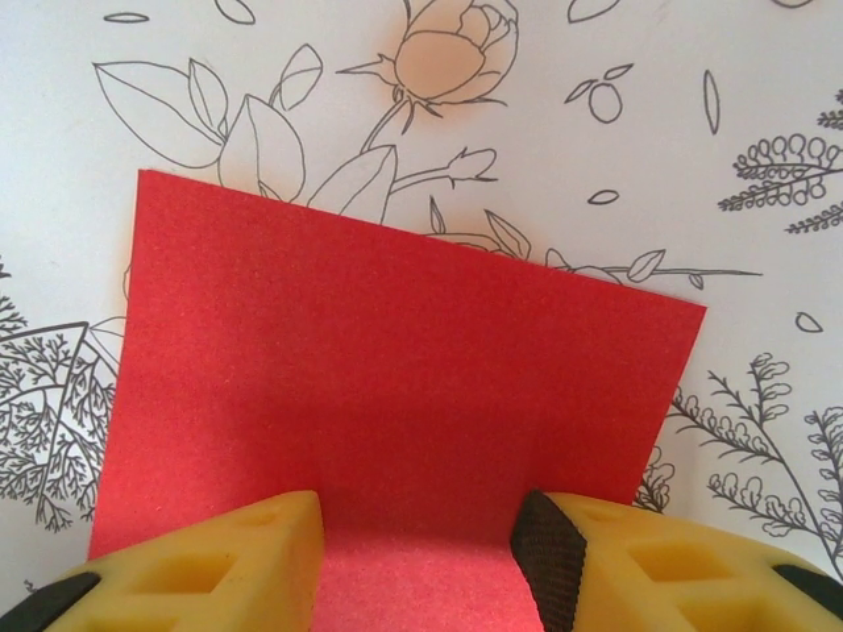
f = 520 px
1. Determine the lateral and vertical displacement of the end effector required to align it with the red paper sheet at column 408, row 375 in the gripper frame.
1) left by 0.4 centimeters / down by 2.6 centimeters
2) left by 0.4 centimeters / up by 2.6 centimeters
2) left by 0.4 centimeters / up by 2.6 centimeters
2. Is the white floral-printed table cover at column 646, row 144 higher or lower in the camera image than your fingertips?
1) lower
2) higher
2) higher
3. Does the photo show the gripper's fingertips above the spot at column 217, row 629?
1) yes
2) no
1) yes
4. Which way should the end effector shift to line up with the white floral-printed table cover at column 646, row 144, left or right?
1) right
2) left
1) right
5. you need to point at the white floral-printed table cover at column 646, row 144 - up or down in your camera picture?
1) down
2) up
2) up
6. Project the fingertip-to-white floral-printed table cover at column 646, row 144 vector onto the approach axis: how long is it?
0.9 centimeters
